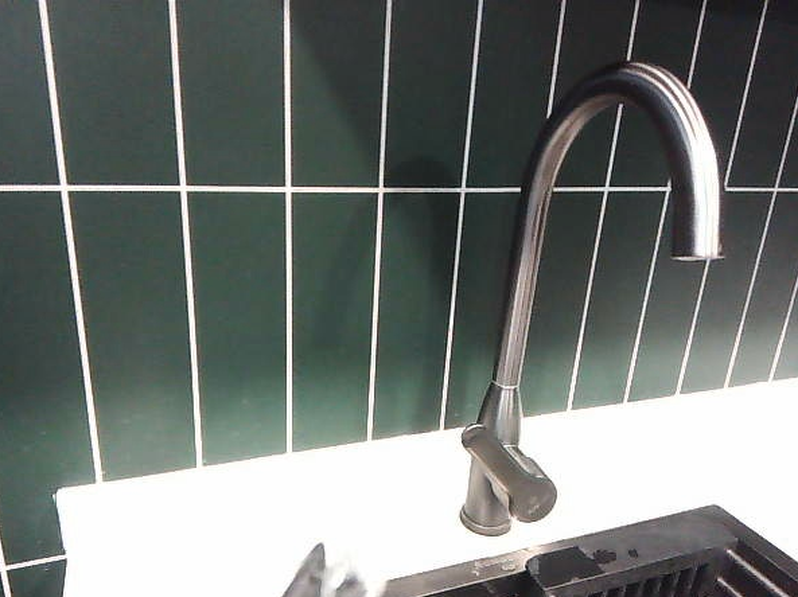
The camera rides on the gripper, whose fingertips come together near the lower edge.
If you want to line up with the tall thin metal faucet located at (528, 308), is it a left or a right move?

right

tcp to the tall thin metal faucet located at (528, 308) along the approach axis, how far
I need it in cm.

37.3

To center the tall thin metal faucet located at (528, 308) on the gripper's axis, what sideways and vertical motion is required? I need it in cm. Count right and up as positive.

[11.6, -14.8]

